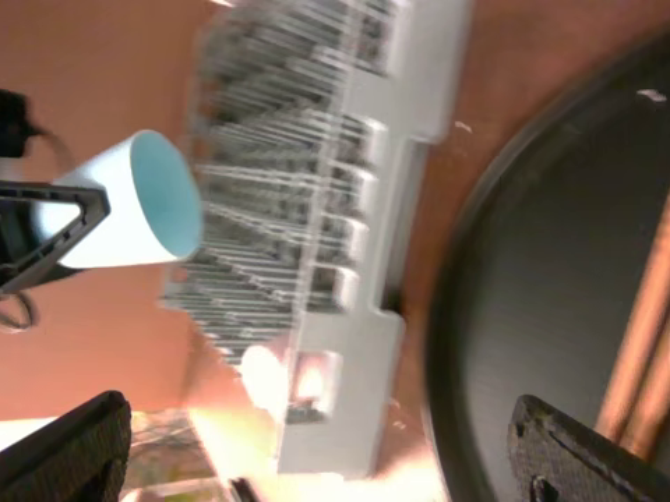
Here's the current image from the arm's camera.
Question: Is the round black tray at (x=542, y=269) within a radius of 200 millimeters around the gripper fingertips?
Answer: no

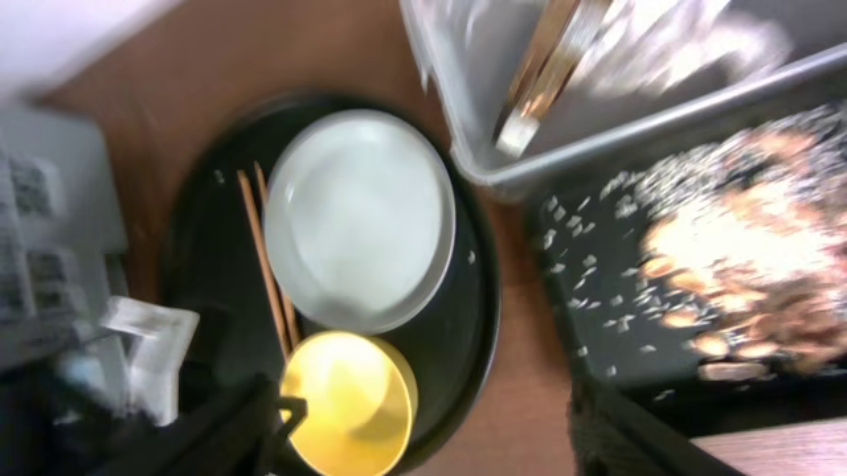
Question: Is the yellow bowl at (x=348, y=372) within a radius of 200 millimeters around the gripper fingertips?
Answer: no

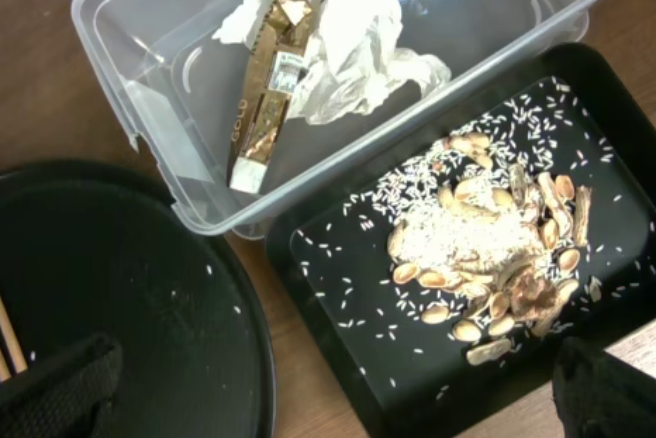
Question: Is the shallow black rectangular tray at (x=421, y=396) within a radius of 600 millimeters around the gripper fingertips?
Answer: yes

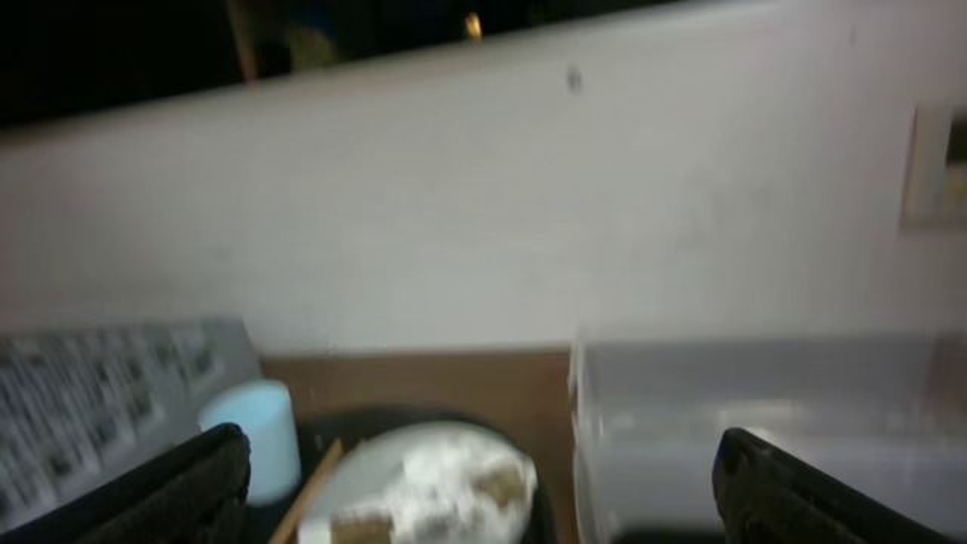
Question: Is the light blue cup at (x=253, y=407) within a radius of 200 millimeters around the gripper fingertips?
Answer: no

